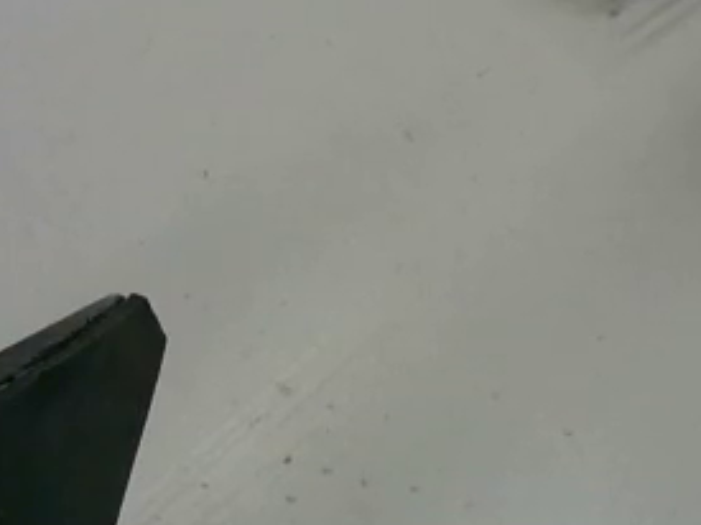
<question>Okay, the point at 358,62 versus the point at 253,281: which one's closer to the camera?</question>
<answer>the point at 253,281</answer>
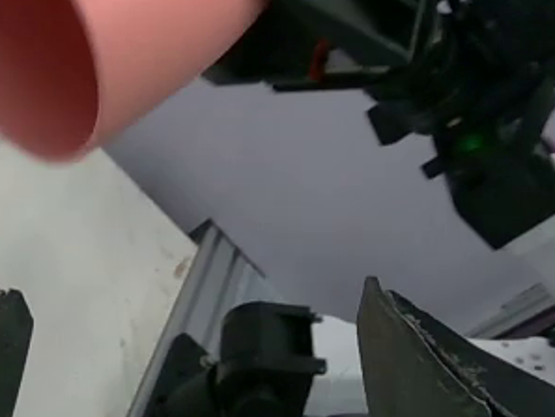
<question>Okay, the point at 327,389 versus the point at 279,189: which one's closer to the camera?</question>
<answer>the point at 327,389</answer>
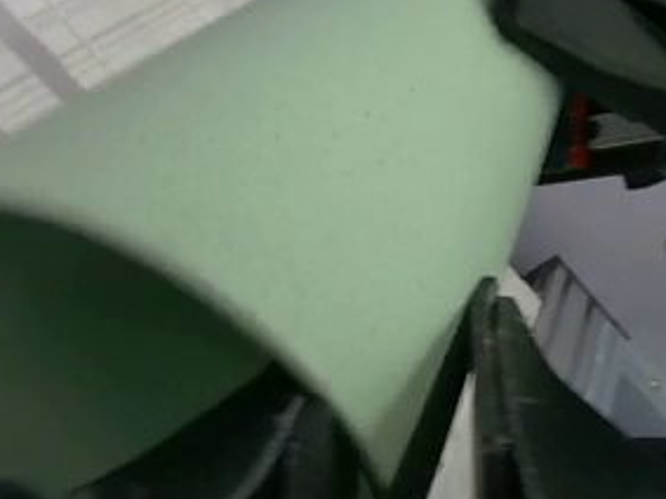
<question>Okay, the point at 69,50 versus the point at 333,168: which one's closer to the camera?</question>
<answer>the point at 333,168</answer>
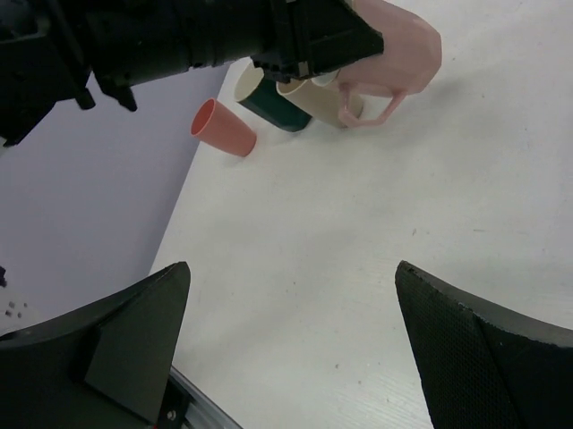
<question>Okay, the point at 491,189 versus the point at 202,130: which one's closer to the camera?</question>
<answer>the point at 491,189</answer>
